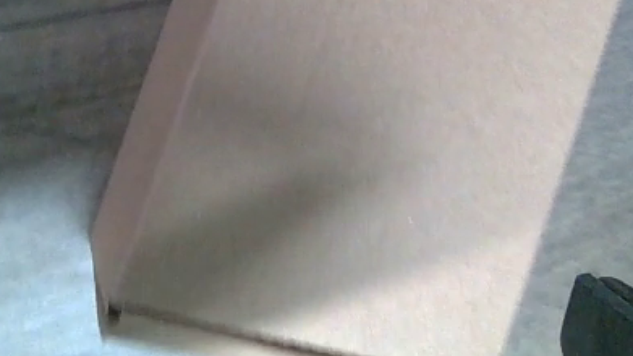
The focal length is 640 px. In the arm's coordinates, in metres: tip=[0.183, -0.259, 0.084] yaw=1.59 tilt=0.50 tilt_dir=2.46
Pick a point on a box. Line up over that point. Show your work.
Box: at (326, 203)
Where the gripper would land: (227, 262)
Offset right in the image ≈ 0.020 m
Offset up in the image ≈ 0.010 m
Image right, in the arm's axes = (cos(yaw), sin(yaw)) = (cos(1.59), sin(1.59)) = (-0.019, 1.000)
Image up, in the arm's axes = (-sin(yaw), cos(yaw)) = (-1.000, -0.019)
Move = offset right × image right + offset up × image up = 0.020 × (-0.019, 1.000) + 0.010 × (-1.000, -0.019) = (-0.010, 0.020) m
Target = tip + move = (0.183, -0.259) + (-0.010, 0.020) = (0.173, -0.239) m
Length of the move = √((-0.010)² + 0.020²) = 0.022 m
Lined up before moving (within 0.02 m)? 0.022 ≥ 0.02, so no
